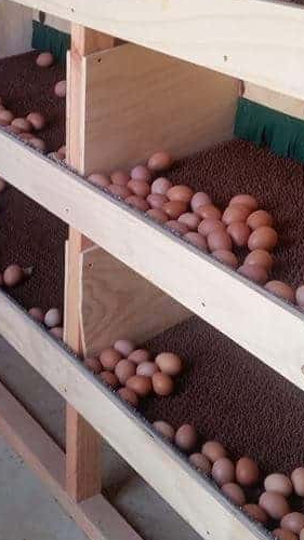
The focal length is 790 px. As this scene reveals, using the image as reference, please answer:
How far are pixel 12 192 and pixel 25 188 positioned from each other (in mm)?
568

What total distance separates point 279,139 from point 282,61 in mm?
550

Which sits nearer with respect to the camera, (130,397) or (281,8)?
(281,8)

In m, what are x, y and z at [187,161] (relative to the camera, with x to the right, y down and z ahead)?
(0.06, -0.17, 1.25)

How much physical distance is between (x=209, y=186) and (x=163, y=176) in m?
0.08

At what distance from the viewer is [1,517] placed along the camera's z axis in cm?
146

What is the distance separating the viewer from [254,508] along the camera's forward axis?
104cm

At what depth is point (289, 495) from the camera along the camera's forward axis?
1.08m

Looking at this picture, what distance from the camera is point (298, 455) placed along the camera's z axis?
1.16m

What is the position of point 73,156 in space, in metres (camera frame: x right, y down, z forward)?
(-0.12, -0.17, 1.16)

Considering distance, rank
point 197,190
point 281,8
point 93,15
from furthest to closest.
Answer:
point 197,190, point 93,15, point 281,8

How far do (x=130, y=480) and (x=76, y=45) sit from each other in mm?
862

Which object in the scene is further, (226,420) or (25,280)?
(25,280)

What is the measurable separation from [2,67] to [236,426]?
37.6 inches

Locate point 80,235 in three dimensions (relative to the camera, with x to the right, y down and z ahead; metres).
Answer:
(-0.11, -0.05, 1.18)

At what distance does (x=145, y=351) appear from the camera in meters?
1.30

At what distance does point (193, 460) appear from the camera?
1.12 meters

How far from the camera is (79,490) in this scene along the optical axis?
1442 mm

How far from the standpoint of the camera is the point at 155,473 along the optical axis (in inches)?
45.3

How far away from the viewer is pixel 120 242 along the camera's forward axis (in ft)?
3.53

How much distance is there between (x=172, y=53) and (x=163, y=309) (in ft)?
1.92

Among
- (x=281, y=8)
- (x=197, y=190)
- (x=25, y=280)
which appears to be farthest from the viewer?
(x=25, y=280)

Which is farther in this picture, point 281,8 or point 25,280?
point 25,280
